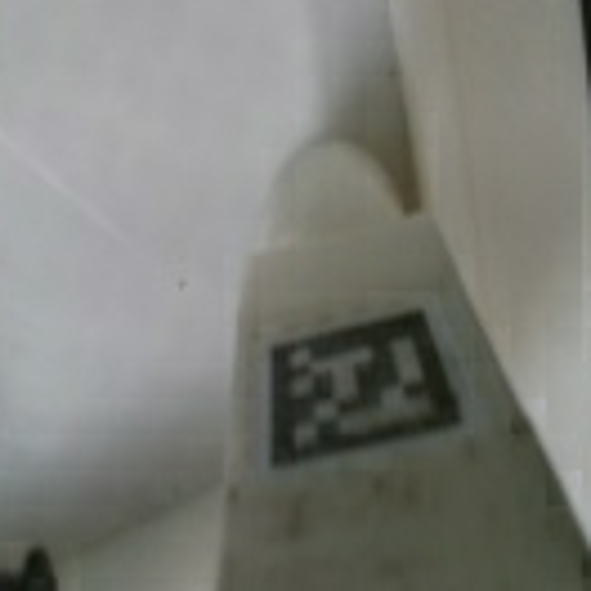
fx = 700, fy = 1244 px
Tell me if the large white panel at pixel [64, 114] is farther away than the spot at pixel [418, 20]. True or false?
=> True.
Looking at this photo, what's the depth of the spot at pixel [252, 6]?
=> About 13.5 cm.
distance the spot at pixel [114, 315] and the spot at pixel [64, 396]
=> About 1.5 cm.
